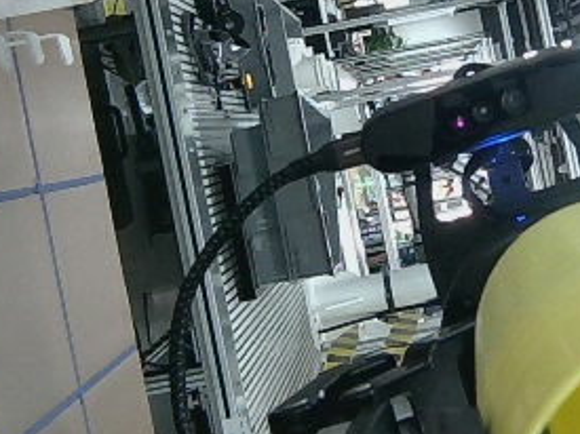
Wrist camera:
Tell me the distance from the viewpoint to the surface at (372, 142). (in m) 0.338
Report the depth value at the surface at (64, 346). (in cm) 117.7
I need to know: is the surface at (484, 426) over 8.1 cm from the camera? yes
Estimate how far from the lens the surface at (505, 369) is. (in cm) 16.8
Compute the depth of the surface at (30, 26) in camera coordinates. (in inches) 47.1
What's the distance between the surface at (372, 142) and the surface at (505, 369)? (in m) 0.178
